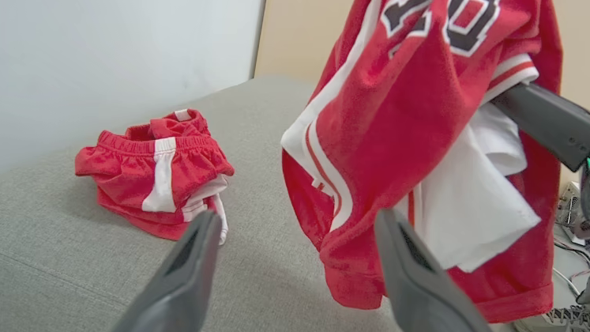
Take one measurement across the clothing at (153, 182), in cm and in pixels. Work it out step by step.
Physical size ~ 12.4 cm
Edges: (150, 232), (157, 119)
Size in the image = sqrt((157 - 150)**2 + (232 - 119)**2) = 113 px
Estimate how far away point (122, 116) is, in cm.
93.3
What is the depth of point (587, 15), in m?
1.111
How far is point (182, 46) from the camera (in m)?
1.069
